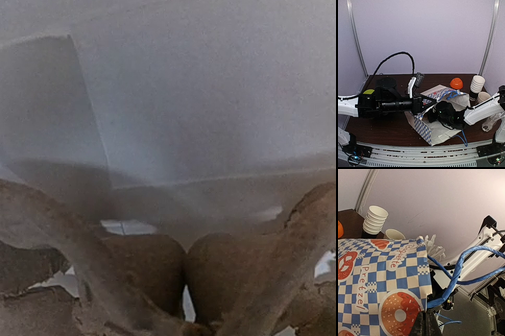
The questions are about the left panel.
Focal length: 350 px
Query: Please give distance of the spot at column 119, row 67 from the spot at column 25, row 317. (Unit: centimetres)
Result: 9.6 centimetres
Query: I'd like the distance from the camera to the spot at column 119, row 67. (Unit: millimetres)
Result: 128 millimetres
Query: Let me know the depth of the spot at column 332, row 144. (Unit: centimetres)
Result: 13.1 centimetres
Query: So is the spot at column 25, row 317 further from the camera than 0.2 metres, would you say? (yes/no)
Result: no
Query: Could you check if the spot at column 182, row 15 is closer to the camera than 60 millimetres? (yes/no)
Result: no
